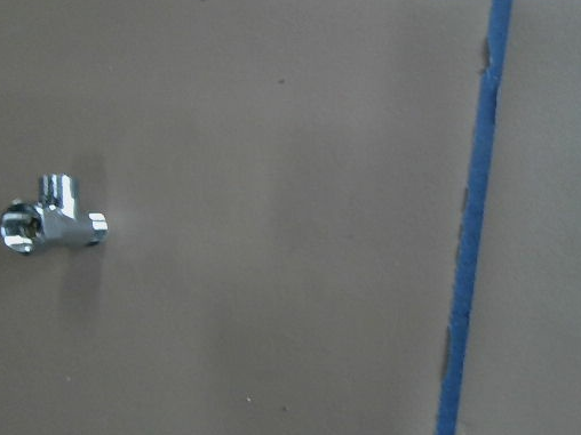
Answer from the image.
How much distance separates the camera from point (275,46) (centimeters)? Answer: 29.3 centimeters
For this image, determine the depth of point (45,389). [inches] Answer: 12.7 inches
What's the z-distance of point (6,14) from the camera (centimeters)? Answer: 32.9 centimeters
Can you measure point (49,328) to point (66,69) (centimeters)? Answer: 15.4 centimeters
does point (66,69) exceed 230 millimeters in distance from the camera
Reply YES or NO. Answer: YES
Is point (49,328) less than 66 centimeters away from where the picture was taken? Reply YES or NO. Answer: YES
